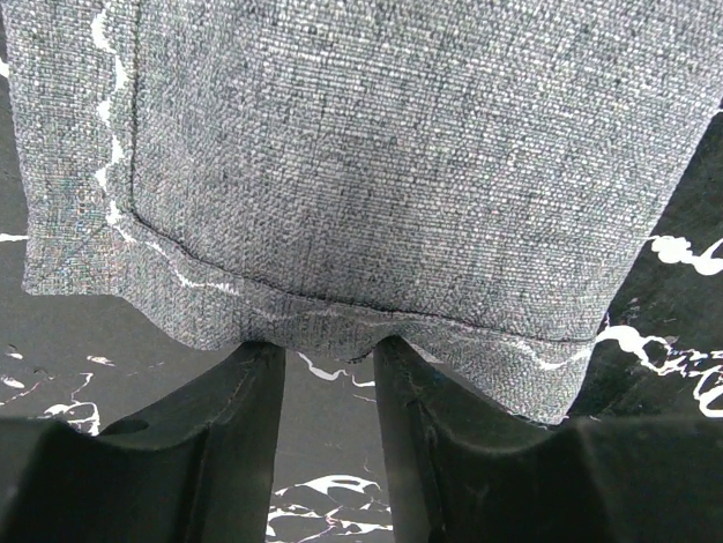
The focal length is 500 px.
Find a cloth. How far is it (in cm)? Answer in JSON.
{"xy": [338, 168], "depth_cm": 9.2}
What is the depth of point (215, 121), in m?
0.093
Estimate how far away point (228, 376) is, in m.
0.099
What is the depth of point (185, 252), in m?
0.110
